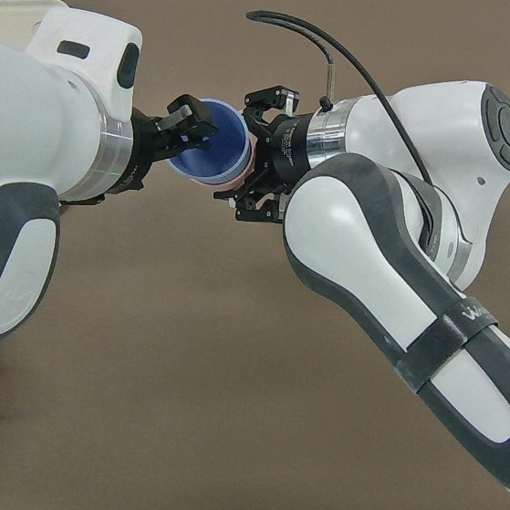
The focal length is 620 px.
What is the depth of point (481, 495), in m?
0.814
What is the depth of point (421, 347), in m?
0.376
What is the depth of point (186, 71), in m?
0.881
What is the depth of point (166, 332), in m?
0.842
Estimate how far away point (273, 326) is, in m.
0.840
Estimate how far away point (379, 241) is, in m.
0.399
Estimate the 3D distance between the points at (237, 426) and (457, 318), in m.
0.548
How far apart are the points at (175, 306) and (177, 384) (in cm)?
10.4
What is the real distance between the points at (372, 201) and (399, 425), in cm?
50.7
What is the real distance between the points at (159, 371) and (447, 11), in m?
0.638
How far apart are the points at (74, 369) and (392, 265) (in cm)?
60.8
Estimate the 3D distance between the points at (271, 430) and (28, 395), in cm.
32.0
